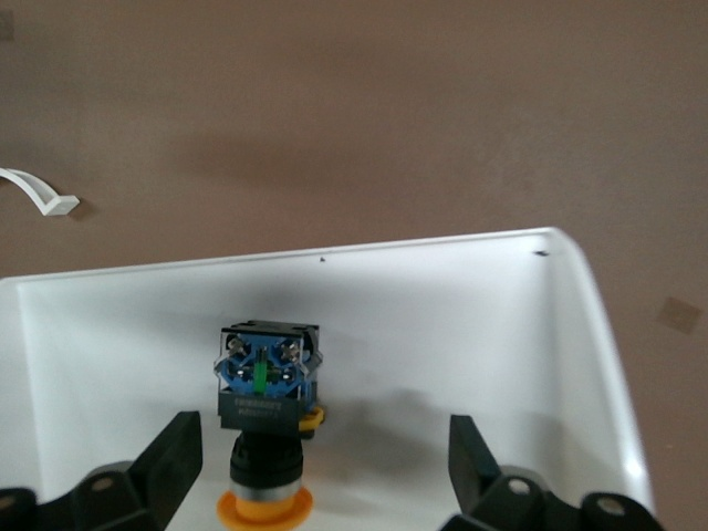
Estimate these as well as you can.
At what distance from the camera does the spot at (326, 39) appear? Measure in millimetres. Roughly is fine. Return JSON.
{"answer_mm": 383}
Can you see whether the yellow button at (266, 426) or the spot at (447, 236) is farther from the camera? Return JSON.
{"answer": "spot at (447, 236)"}
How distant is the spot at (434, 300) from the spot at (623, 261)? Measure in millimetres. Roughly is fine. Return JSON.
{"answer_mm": 198}
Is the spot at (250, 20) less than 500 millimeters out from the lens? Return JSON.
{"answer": true}
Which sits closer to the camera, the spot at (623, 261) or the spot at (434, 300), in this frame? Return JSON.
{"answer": "spot at (434, 300)"}
